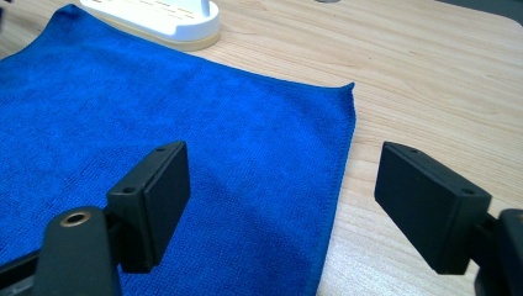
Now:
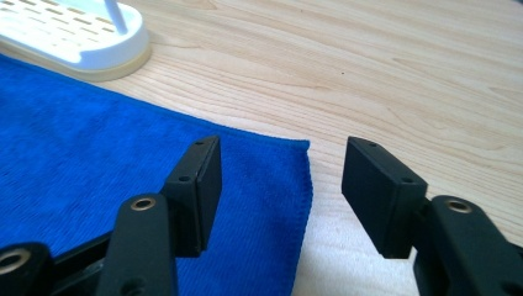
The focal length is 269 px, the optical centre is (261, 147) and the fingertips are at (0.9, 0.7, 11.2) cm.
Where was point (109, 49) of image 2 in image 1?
[197, 26]
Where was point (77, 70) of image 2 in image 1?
[168, 41]
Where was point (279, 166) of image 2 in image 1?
[328, 105]
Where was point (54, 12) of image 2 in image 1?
[146, 3]
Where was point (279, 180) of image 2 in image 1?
[329, 114]
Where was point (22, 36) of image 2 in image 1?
[126, 16]
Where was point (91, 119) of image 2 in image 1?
[183, 72]
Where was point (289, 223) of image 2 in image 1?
[338, 139]
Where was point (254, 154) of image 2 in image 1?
[309, 98]
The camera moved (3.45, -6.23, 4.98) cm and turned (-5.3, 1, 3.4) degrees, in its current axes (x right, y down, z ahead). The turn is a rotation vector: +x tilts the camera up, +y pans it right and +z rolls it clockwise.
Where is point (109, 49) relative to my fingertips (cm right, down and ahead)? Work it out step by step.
Match in image 1: (197, 26)
Lens distortion: small
With the camera's turn undone = (197, 26) rotated by (5.3, -1, -3.4) degrees = (181, -1)
Parallax in x = 181 - 109 = 72 px
Pixels from centre = 181 - 261 = -80 px
Depth = (focal length * move right - pixels from centre * move ahead) / parallax = (269 * 3.45 - (-80) * 4.98) / 72 = (928.05 - (-398.4)) / 72 = 1326.45 / 72 = 18.4 cm
Right of the camera ~ -10.5 cm
Down from the camera ~ -6.8 cm
Offset = (right, down, depth) - fingertips = (-10.5, -6.8, 18.4) - (0.9, 0.7, 11.2) = (-11.4, -7.5, 7.2) cm
Is that point where the fingertips would close? no
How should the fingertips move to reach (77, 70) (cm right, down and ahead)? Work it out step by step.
Match in image 1: (168, 41)
Lens distortion: small
With the camera's turn undone = (168, 41) rotated by (5.3, -1, -3.4) degrees = (152, 17)
Parallax in x = 152 - 77 = 75 px
Pixels from centre = 152 - 261 = -109 px
Depth = (focal length * move right - pixels from centre * move ahead) / parallax = (269 * 3.45 - (-109) * 4.98) / 75 = (928.05 - (-542.82)) / 75 = 1470.87 / 75 = 19.6 cm
Right of the camera ~ -13.6 cm
Down from the camera ~ -5.7 cm
Offset = (right, down, depth) - fingertips = (-13.6, -5.7, 19.6) - (0.9, 0.7, 11.2) = (-14.5, -6.4, 8.4) cm
Is that point where the fingertips would close? no
